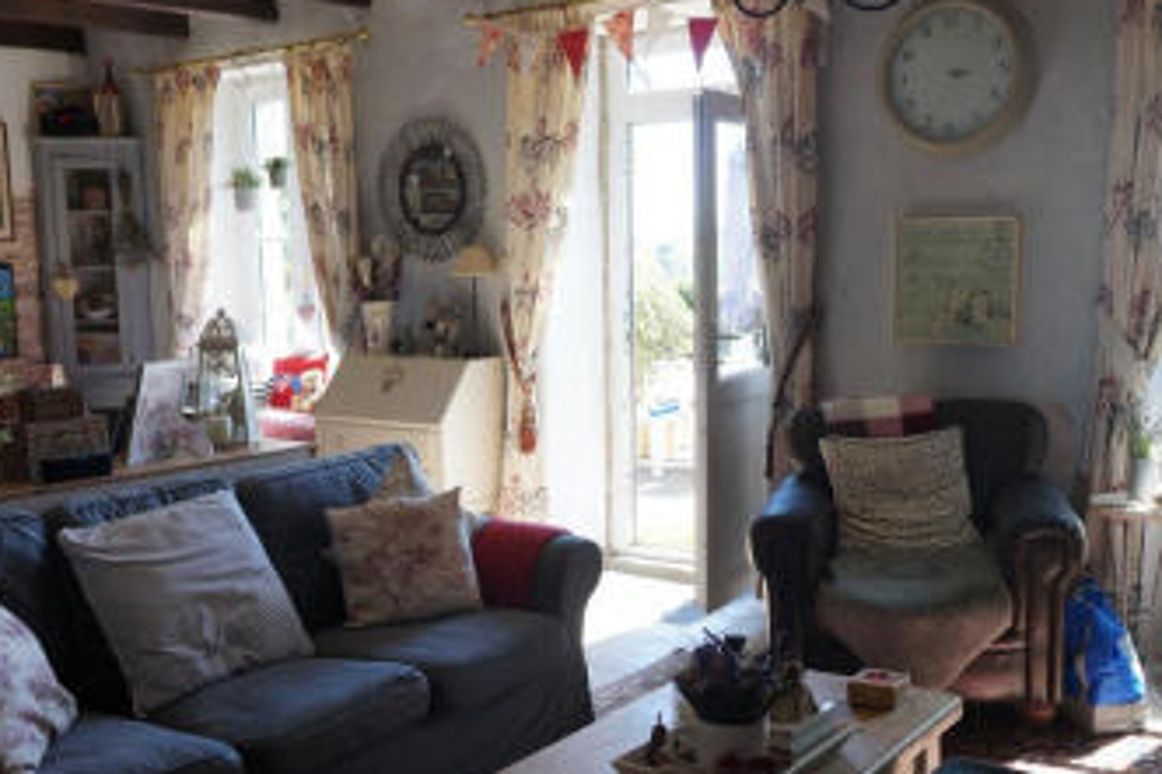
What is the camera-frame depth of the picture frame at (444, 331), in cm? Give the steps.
Edges: (442, 299), (442, 357)
True size across the line of sight: about 27.0 cm
Apparent size = 357 - 299 = 58 px
Focal length: about 1250 px
Distance from the camera = focal length * true size / apparent size = 1250 * 27.0 / 58 = 581.9 cm
